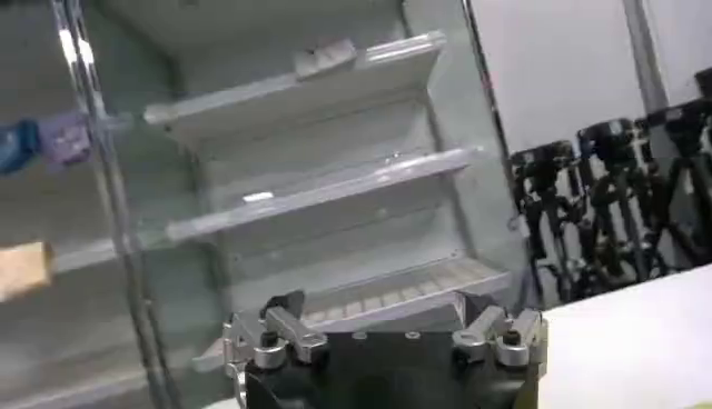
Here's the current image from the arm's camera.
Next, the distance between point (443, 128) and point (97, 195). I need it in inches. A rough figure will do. approx. 49 in
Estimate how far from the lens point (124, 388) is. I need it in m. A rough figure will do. approx. 0.89 m
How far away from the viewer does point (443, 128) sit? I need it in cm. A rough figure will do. approx. 128 cm
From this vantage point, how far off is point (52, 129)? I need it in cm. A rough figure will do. approx. 100 cm
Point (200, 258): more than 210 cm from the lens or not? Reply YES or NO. NO
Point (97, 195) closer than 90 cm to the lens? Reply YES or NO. NO
